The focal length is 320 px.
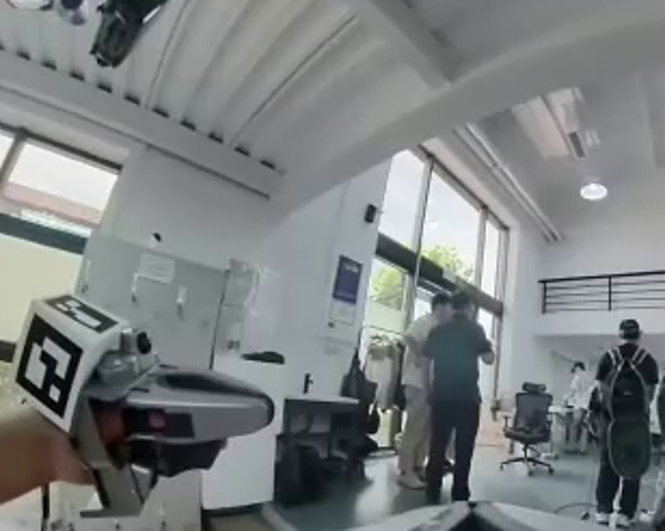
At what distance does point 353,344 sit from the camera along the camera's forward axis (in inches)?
136.07

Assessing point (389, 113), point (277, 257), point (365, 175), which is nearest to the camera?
point (389, 113)

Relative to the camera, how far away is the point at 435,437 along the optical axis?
219.0 centimetres

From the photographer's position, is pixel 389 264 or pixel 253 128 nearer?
pixel 253 128

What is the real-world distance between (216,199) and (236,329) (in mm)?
1169

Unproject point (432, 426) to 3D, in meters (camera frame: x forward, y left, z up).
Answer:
(2.229, -0.707, -1.231)

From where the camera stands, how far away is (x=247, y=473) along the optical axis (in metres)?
2.155

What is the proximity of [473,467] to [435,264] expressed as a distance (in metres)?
2.996

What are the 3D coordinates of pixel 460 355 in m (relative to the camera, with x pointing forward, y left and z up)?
(2.241, -0.929, -0.657)

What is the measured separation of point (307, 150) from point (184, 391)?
2.702 metres

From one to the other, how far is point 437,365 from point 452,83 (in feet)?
6.155

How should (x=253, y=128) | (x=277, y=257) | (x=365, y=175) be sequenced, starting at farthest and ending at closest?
(x=365, y=175) → (x=277, y=257) → (x=253, y=128)

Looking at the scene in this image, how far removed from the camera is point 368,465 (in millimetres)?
3267

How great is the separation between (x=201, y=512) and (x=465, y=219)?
18.040ft

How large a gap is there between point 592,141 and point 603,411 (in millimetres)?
4791

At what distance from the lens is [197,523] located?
1.919 metres

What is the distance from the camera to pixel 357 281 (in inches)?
142.49

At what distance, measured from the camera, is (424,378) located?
8.984 feet

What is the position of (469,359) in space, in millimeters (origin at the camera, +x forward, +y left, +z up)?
(2215, -992, -688)

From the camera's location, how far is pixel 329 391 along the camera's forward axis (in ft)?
10.560

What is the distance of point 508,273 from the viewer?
5.795 meters

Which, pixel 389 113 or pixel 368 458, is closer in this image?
pixel 389 113

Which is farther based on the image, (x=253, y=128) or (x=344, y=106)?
(x=253, y=128)
